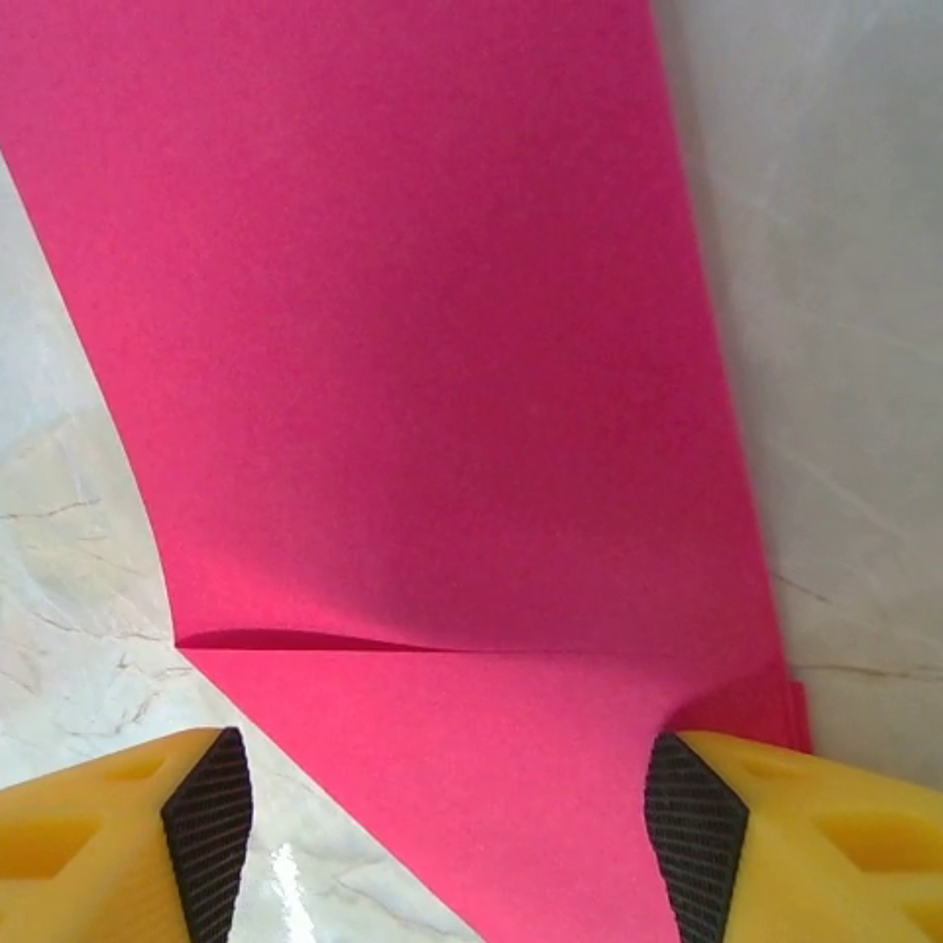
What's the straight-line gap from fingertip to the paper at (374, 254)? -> Roughly 2.4 in
